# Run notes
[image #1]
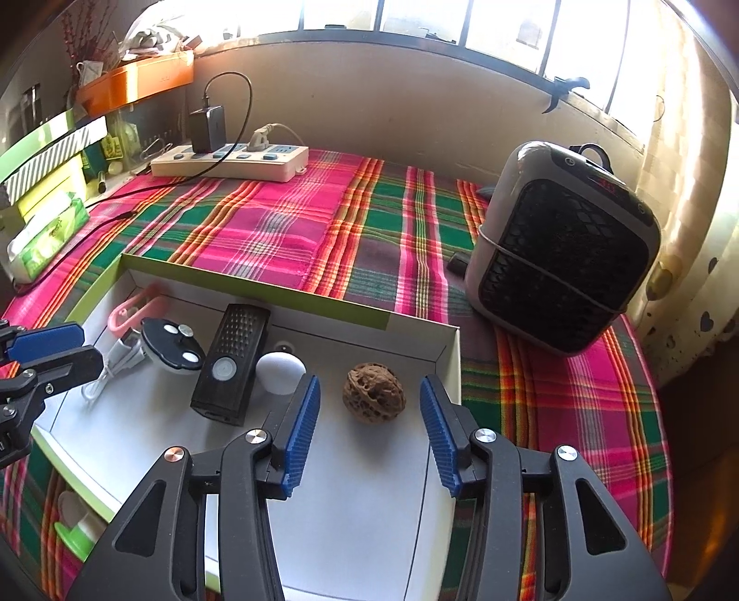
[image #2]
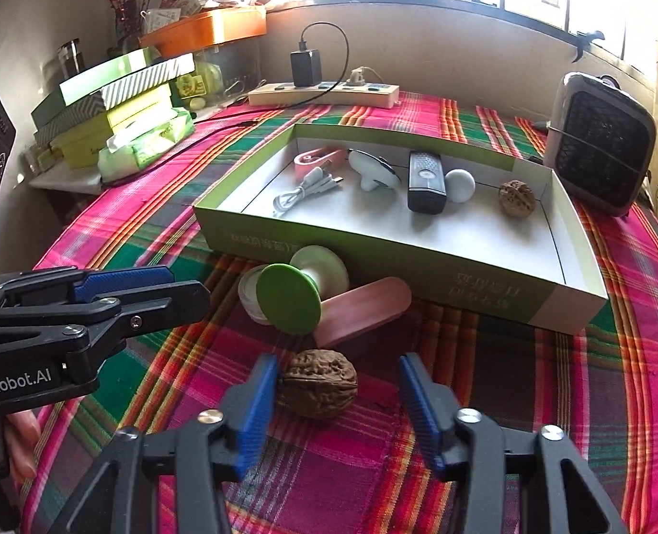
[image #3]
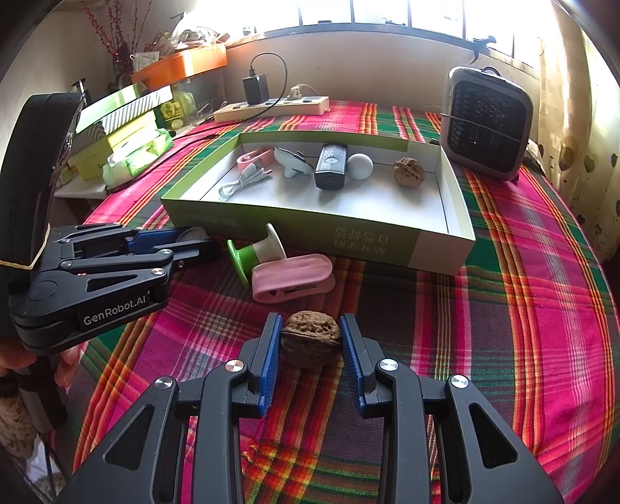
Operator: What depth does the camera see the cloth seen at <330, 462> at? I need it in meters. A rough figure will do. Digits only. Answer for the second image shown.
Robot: 0.10
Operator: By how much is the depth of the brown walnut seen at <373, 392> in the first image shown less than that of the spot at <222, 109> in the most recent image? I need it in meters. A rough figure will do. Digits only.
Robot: 0.32
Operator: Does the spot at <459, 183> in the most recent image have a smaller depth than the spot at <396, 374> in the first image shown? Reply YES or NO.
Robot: NO
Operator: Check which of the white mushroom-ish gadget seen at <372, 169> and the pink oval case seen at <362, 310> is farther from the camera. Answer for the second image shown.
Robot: white mushroom-ish gadget
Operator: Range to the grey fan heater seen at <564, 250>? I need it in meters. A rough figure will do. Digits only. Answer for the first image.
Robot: 0.13
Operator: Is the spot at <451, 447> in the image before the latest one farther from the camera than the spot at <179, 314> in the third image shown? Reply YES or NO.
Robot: NO
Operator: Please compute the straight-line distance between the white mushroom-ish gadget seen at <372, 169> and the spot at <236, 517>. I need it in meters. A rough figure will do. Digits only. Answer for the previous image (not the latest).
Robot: 0.22
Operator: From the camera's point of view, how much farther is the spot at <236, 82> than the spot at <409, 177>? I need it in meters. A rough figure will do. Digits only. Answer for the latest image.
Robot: 0.34
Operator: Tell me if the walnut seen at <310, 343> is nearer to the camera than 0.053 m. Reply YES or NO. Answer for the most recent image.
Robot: NO
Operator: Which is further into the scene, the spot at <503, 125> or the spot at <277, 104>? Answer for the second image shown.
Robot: spot at <277, 104>
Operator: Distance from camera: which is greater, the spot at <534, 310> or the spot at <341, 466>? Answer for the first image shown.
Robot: spot at <534, 310>
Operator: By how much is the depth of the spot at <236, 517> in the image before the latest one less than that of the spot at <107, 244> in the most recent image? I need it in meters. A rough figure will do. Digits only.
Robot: 0.04
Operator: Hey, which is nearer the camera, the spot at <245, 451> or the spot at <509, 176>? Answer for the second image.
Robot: spot at <245, 451>
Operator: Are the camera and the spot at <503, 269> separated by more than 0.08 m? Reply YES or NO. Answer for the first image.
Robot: YES
